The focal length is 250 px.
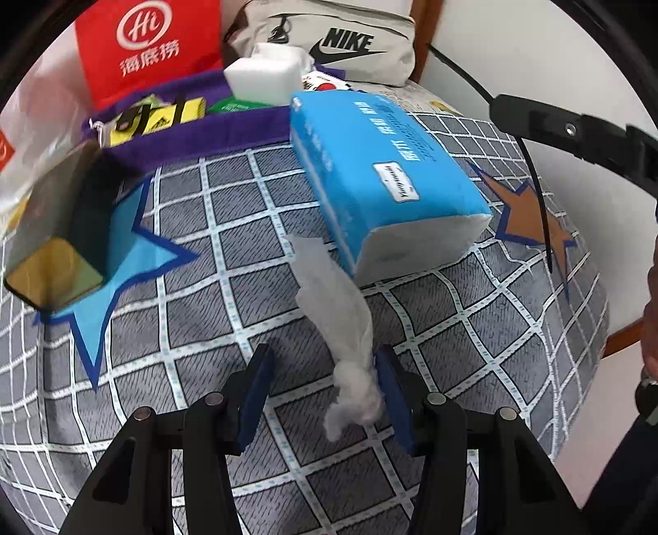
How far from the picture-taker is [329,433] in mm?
110

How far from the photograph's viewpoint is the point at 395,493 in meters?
0.095

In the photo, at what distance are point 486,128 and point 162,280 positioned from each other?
469 mm

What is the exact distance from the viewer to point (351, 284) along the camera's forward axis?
0.137 metres

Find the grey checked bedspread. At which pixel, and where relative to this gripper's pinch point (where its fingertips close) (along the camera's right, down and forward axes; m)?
[198,329], offset (-0.068, -0.011, -0.008)

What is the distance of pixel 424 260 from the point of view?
0.470ft

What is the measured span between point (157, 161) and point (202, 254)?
4.72 inches

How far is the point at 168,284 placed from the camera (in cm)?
13.3

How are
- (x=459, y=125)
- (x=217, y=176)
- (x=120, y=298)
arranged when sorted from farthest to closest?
1. (x=459, y=125)
2. (x=217, y=176)
3. (x=120, y=298)

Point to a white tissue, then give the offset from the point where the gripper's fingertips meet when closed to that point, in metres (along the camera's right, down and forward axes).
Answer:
[337,305], offset (0.007, -0.025, 0.001)

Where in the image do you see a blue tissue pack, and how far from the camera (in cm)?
(383, 169), 11.4 cm

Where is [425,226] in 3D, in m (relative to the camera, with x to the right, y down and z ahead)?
(0.047, -0.028, 0.110)

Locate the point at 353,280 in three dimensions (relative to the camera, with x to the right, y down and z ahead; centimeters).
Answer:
(1.6, -0.3, 13.9)

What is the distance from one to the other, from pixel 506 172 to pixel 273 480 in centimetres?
41.0

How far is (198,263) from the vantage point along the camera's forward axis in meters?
0.142

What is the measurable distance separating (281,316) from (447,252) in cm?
10.6

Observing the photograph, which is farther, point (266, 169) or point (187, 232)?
point (266, 169)

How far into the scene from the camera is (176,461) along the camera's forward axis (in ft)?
0.293

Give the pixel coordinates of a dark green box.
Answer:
[58, 231]

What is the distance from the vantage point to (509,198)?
22.4cm

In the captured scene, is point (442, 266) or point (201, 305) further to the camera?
point (442, 266)
